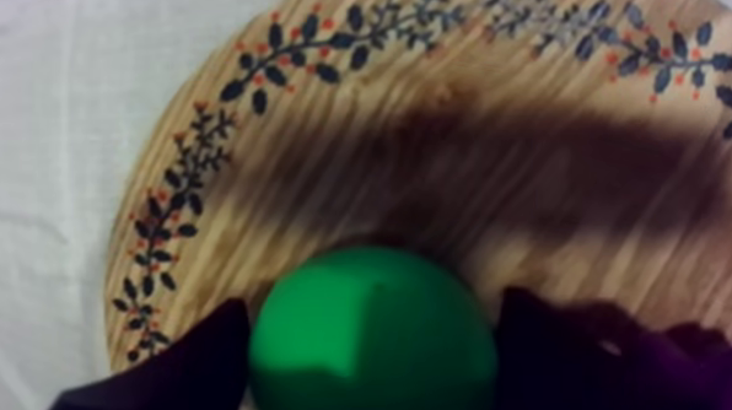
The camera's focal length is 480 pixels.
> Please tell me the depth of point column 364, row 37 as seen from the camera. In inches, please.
Maybe 5.5 inches.
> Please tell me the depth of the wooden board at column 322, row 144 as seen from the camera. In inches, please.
Maybe 5.9 inches.
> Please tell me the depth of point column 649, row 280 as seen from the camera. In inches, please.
Maybe 5.3 inches.
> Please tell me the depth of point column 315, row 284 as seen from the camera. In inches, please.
Maybe 4.2 inches.
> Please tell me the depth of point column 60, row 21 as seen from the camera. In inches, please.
Maybe 7.1 inches.
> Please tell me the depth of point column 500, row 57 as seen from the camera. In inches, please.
Maybe 5.2 inches.
